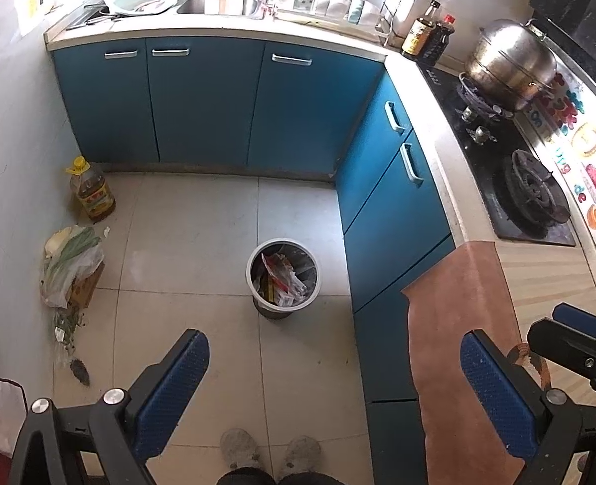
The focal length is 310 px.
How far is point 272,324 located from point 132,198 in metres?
0.874

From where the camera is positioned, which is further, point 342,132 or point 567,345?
point 342,132

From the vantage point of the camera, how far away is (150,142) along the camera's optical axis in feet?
3.841

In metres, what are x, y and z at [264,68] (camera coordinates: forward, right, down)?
(0.916, -0.129, -0.592)

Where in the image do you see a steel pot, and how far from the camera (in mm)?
(510, 65), 625 mm

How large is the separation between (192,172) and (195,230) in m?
0.316

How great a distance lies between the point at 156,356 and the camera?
1.006 metres

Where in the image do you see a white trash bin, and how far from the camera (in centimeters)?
[283,277], 103.7 centimeters

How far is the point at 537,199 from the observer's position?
0.612 meters

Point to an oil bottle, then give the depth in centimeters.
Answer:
(91, 191), 104.1 centimeters

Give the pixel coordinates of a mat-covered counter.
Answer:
(453,352)

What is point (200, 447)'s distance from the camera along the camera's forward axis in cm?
87.2

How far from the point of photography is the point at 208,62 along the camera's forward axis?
2.852 ft

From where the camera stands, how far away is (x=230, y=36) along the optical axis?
2.596ft

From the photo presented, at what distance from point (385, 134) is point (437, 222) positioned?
1.372ft

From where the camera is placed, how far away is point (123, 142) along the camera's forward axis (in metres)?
1.142

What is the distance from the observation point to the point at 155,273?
115.3 cm

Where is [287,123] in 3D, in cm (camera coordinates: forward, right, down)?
(115.6, -4.8, -47.6)

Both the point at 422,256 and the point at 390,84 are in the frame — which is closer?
the point at 422,256

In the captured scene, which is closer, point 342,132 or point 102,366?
point 102,366

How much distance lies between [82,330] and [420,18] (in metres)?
1.701
